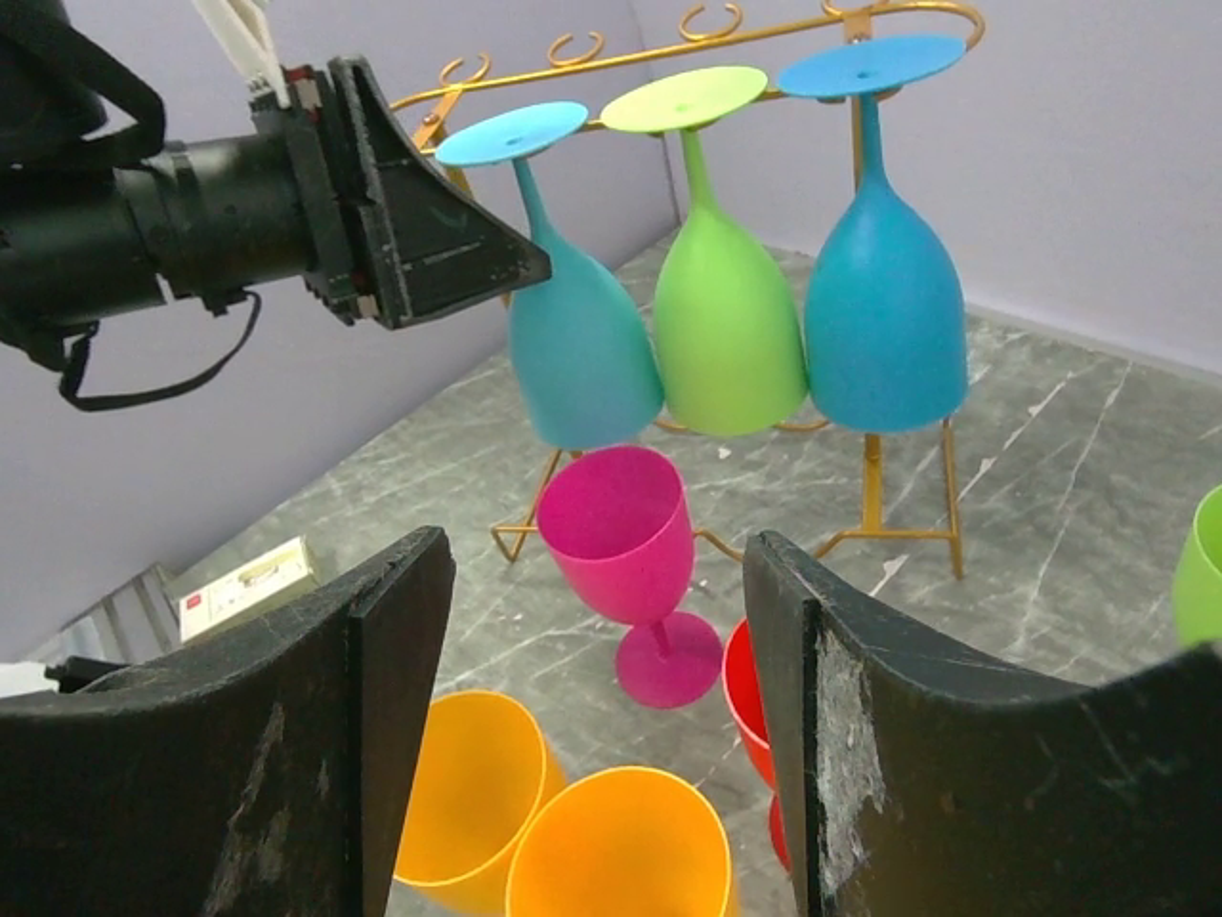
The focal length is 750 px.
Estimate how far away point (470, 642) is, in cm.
56.7
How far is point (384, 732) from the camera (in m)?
0.110
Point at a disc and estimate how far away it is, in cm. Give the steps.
Position in the image: (881, 65)
Opposite edges: (777, 82), (964, 51)
Size in the image = √((964 - 777)² + (82 - 51)²) = 190 px
Physical size ≈ 7.3 cm
Distance from the camera = focal length · physical size / size in the image = 750 · 7.3 / 190 = 28.8 cm
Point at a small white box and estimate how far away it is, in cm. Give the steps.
Position in the image: (277, 577)
Opposite edges: (181, 625), (312, 559)
Size in the image = √((312 - 181)² + (625 - 559)²) = 147 px
Physical size ≈ 11.5 cm
Distance from the camera = focal length · physical size / size in the image = 750 · 11.5 / 147 = 58.7 cm
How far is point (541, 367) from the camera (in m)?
0.408
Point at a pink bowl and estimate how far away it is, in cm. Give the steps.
Position in the image: (613, 511)
Opposite edges: (600, 449), (633, 624)
Size in the image = √((633 - 600)² + (624 - 449)²) = 178 px
Physical size ≈ 10.2 cm
Distance from the camera = focal length · physical size / size in the image = 750 · 10.2 / 178 = 43.0 cm
